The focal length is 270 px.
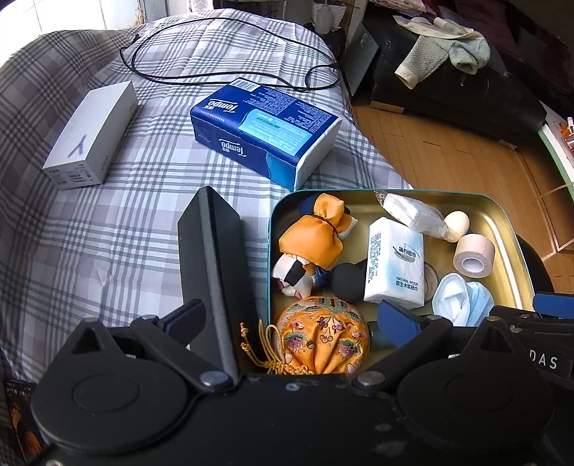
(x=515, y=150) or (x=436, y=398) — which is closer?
(x=436, y=398)

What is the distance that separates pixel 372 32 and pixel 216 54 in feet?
2.418

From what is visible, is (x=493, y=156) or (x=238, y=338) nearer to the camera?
(x=238, y=338)

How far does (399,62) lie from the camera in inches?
29.94

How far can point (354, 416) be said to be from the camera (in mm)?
47

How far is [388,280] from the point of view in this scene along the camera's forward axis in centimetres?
20.5

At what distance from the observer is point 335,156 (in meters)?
0.341

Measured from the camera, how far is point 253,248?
26.8 cm

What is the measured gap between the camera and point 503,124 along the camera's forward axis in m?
0.922

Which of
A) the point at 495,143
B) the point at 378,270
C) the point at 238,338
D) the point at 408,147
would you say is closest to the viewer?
the point at 238,338

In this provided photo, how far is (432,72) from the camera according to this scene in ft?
2.479

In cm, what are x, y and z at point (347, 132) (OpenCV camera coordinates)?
(7.7, -15.1, 36.4)

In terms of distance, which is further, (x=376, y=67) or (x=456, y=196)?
(x=376, y=67)

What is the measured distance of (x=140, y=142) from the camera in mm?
322

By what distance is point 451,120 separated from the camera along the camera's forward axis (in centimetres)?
98.9

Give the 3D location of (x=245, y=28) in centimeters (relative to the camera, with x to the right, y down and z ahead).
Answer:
(-11.4, -48.3, 47.9)

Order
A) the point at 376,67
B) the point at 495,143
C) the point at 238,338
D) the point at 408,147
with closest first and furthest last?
the point at 238,338 → the point at 376,67 → the point at 408,147 → the point at 495,143

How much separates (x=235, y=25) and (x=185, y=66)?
185 millimetres

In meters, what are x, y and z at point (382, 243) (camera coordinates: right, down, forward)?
(0.076, 0.006, 0.221)

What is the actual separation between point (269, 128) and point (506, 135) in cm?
139.9

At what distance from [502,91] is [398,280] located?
118.8cm

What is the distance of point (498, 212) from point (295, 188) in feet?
0.879

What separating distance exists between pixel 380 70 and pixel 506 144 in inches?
34.52
